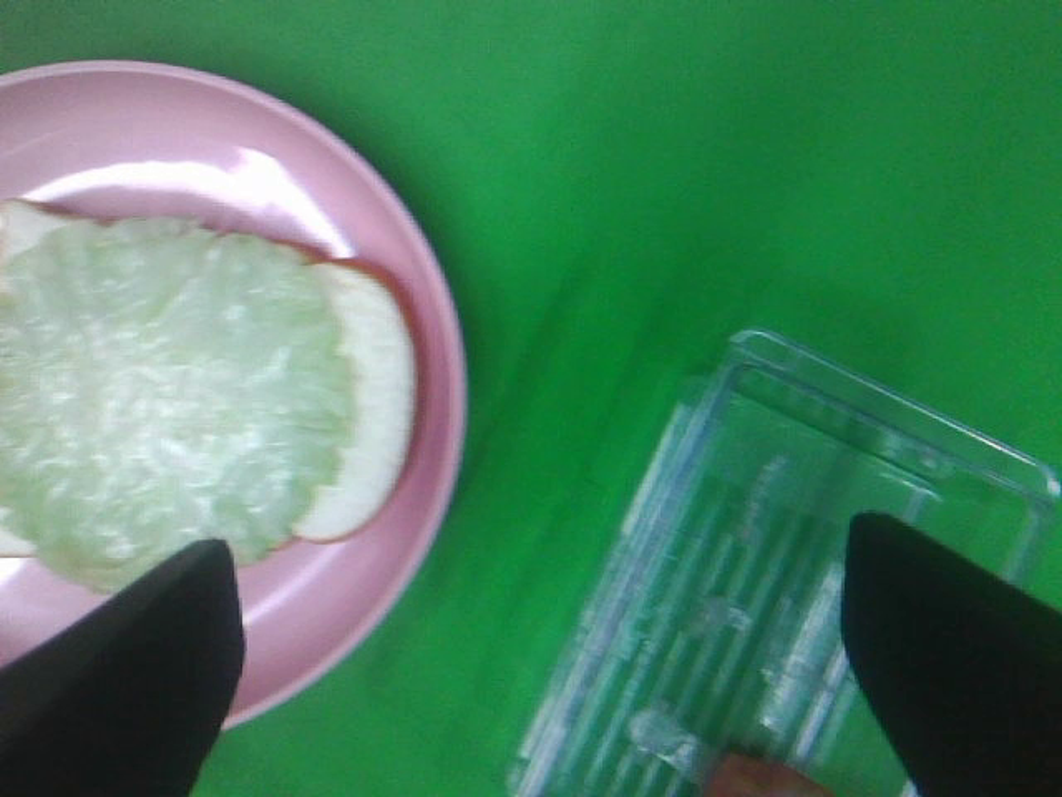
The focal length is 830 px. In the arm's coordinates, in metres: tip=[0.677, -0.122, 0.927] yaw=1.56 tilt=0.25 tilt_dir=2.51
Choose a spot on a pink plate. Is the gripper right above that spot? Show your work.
Pink plate: pixel (102, 136)
Spot straight below the gripper: (449, 380)
Offset right in the picture: about -0.110 m
Offset up in the picture: about 0.079 m
Picture right, in the arm's axes = (cos(yaw), sin(yaw)) = (cos(1.56), sin(1.56)) = (0.011, 1.000)
Picture up, in the arm's axes = (-sin(yaw), cos(yaw)) = (-1.000, 0.011)
Move = offset right * picture right + offset up * picture up = -0.110 * (0.011, 1.000) + 0.079 * (-1.000, 0.011) = (-0.080, -0.109) m
Target = tip + move = (0.677, -0.122) + (-0.080, -0.109) = (0.597, -0.231) m
Length of the move = sqrt((-0.080)^2 + (-0.109)^2) = 0.135 m
Lined up (within 0.02 m)? 0.135 >= 0.02, so no
